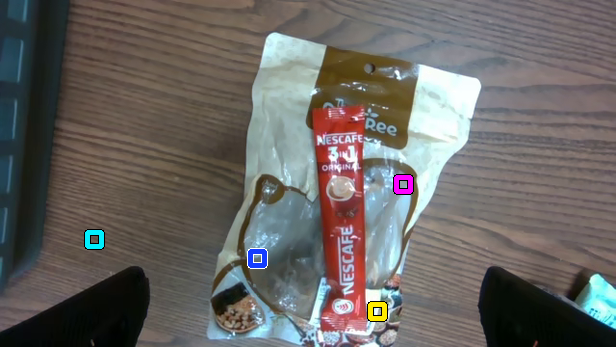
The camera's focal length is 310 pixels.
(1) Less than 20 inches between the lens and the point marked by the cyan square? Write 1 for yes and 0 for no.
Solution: 1
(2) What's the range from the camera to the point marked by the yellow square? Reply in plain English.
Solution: The point marked by the yellow square sits about 9.1 inches away.
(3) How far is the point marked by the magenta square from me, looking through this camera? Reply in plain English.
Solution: Roughly 8.7 inches.
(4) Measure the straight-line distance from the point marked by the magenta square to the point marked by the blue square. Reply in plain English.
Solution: Around 4.6 inches.
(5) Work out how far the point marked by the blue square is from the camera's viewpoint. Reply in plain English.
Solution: The camera is 9.0 inches from the point marked by the blue square.
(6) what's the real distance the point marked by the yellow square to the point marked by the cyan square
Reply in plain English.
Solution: It's about 9.3 inches.
